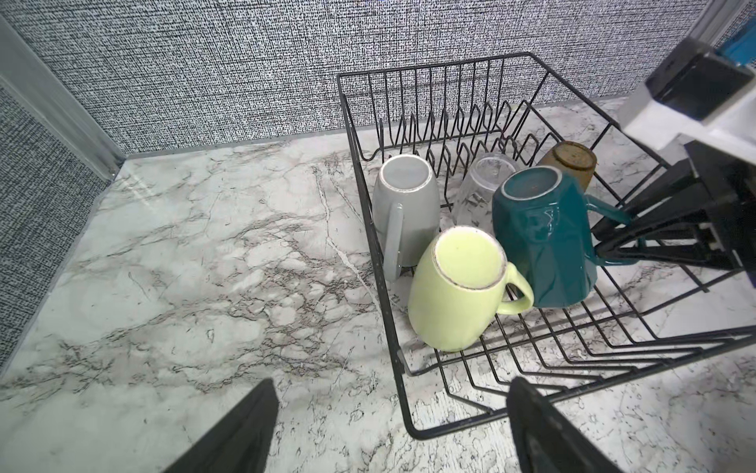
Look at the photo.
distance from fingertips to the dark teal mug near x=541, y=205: 17.8cm
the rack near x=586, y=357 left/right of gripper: Right
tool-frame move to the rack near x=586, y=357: Right 21.4cm, down 14.3cm, forward 13.7cm
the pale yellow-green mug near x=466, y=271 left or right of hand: Right
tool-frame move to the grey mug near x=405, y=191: Right 1.8cm, up 1.4cm, forward 18.0cm
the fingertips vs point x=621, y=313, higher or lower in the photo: Lower
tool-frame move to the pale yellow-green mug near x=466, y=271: Right 6.1cm, down 2.3cm, forward 10.8cm
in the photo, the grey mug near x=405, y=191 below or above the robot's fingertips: Above
